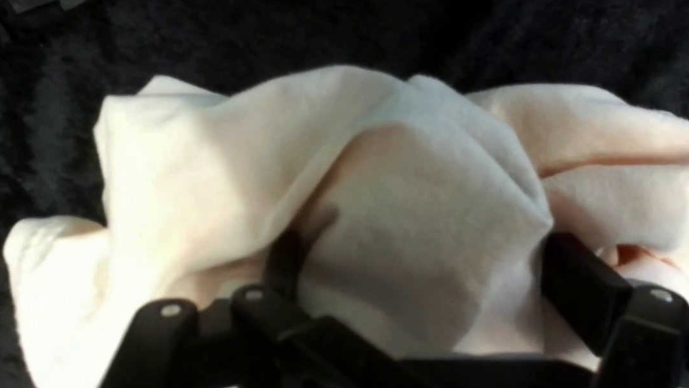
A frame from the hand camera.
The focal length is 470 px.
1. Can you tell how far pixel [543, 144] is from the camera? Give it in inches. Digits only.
6.0
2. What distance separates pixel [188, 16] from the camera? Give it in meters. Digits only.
0.168
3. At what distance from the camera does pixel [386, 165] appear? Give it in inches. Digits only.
5.1
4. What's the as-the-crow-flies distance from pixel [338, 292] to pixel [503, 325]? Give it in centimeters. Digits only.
4.8
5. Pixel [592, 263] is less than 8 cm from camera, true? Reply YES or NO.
NO
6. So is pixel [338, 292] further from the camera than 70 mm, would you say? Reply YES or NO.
YES
